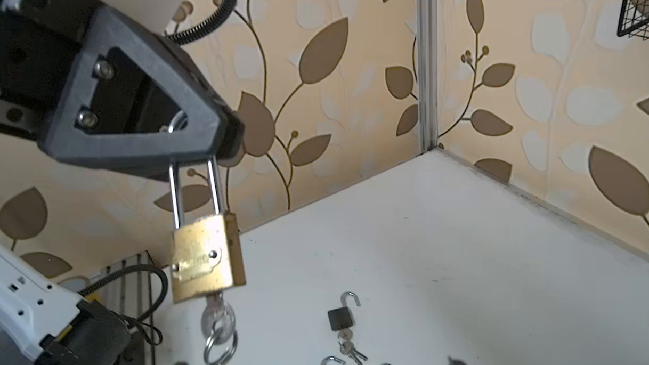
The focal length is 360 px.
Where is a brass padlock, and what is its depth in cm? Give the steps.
Location: (207, 257)
Opposite edges: (173, 234), (237, 224)
Apparent span = √((237 - 173)² + (234 - 224)²) = 65 px
Real span ≈ 2.5 cm
Depth = focal length · real span / apparent span = 360 · 2.5 / 65 = 13.8 cm
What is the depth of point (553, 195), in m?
0.681
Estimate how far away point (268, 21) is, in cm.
69.2
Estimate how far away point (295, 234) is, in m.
0.723
